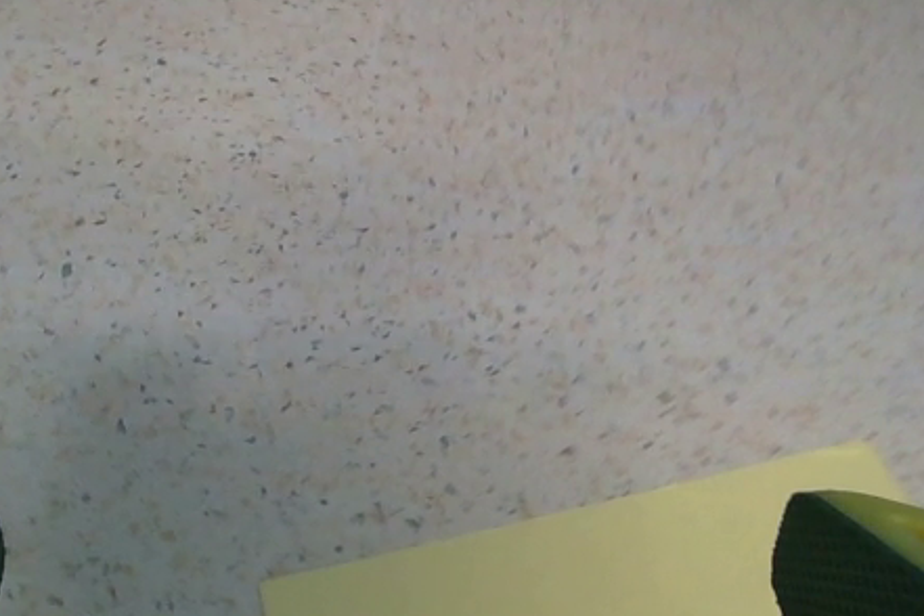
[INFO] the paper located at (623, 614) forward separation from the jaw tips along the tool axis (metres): 0.074
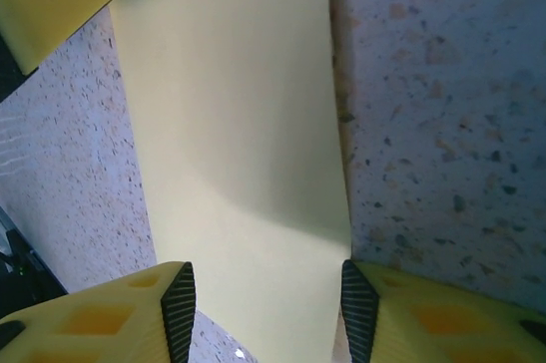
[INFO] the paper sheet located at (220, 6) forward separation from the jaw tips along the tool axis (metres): 0.034
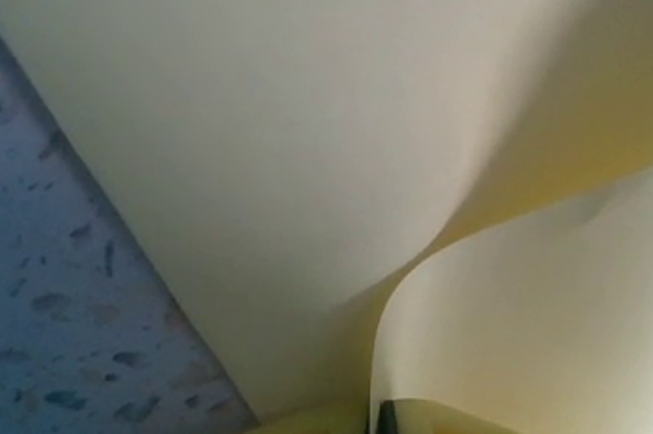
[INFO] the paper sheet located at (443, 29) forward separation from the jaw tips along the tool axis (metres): 0.014
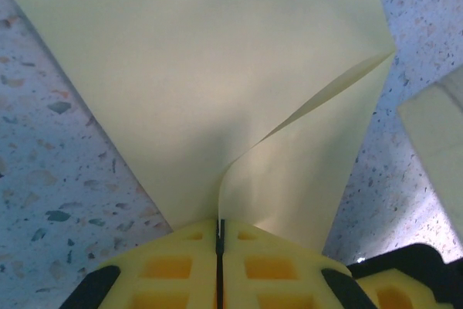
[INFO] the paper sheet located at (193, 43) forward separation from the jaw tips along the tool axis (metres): 0.009
